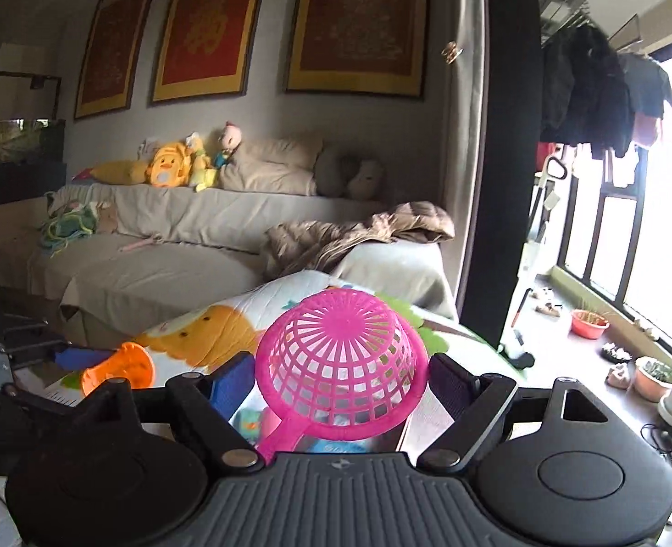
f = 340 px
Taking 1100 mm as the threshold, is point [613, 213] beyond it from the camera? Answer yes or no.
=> Yes
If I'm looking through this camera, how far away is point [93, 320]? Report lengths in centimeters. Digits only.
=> 108.8
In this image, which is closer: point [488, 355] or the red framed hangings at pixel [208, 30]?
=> point [488, 355]
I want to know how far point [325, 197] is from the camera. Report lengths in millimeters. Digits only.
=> 1464
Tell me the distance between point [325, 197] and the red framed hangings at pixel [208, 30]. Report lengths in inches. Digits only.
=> 50.9
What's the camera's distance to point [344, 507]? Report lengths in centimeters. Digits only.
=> 4.4
